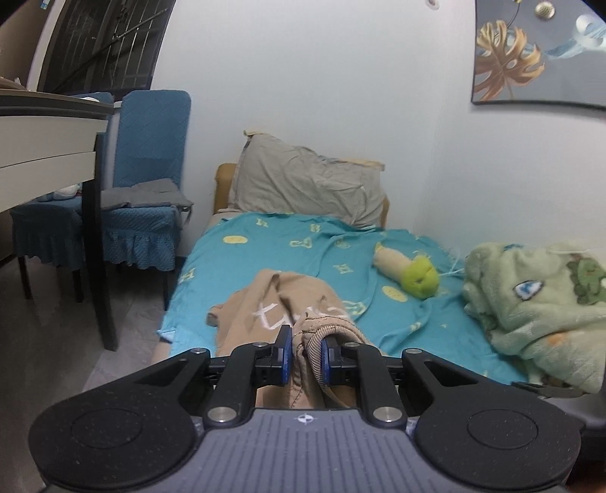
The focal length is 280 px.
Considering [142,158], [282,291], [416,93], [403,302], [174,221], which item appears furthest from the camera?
[416,93]

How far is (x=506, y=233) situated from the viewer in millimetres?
972

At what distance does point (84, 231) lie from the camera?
0.626 m

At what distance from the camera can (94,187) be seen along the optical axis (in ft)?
1.932

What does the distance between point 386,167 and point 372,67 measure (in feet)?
1.931

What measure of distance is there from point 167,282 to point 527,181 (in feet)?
5.127

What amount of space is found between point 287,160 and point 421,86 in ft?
3.207

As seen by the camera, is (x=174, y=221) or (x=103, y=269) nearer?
(x=103, y=269)

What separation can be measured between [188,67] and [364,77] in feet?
3.052

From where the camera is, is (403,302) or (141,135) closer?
(403,302)

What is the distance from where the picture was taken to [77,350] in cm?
73.8

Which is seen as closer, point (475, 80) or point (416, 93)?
point (475, 80)

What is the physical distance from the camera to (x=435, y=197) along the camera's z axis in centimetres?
145.8

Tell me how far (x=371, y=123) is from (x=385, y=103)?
156 millimetres

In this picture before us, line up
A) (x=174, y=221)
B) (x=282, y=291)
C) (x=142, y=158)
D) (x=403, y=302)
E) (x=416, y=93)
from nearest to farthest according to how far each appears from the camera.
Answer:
(x=282, y=291) → (x=403, y=302) → (x=174, y=221) → (x=142, y=158) → (x=416, y=93)

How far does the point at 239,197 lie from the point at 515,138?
4.095 ft

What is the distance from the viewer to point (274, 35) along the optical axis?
1.091 m

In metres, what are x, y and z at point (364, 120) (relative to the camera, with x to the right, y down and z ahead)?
(0.307, -0.774, 1.346)

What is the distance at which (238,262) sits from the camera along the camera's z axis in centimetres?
69.3

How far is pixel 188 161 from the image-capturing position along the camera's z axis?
1.263 metres

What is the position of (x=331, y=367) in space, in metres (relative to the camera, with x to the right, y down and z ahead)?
(0.009, 0.037, 0.099)

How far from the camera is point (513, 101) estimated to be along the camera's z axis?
829 millimetres

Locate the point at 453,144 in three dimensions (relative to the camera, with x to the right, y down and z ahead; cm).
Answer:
(79.5, -65.9, 128.7)
